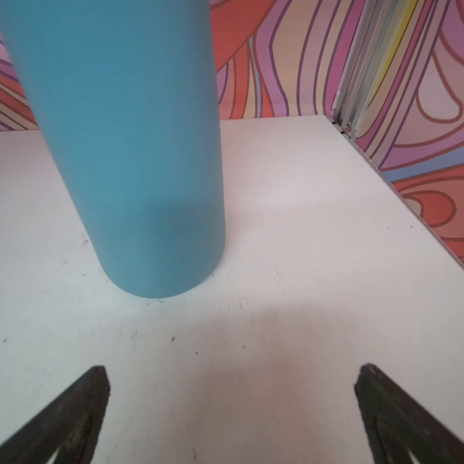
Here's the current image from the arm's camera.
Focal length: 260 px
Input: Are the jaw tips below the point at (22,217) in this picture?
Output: yes
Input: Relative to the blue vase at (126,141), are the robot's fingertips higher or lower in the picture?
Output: lower
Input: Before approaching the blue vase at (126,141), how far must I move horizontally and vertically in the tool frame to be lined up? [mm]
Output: left by 42, up by 70
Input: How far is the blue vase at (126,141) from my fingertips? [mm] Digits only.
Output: 96
